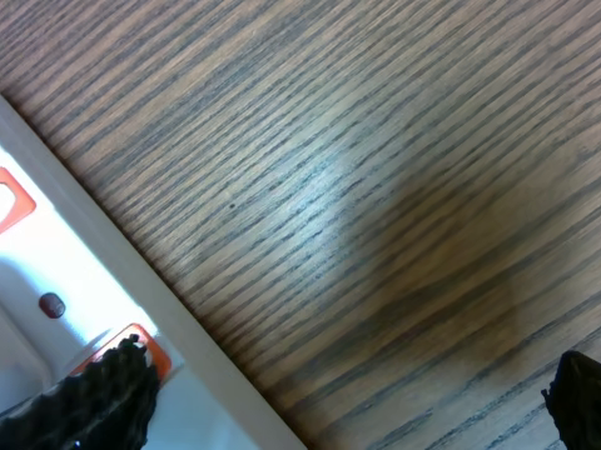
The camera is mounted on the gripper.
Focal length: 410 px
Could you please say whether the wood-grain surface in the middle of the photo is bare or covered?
Bare

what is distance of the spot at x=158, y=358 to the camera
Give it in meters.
0.102 m.

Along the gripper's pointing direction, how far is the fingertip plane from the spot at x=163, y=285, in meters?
0.028 m.

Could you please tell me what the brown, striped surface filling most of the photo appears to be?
It appears to be a wood-grain surface, such as a tabletop.

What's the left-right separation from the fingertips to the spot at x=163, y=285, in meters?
Left by 0.058 m.

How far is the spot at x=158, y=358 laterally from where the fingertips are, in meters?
Left by 0.051 m.

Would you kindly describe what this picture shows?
A brown wood-grain surface seen from above, with part of a pale grey-edged object with orange-red details at the left and dark gripper tips at the bottom corners.

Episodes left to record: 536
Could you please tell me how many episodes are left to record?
536 episodes

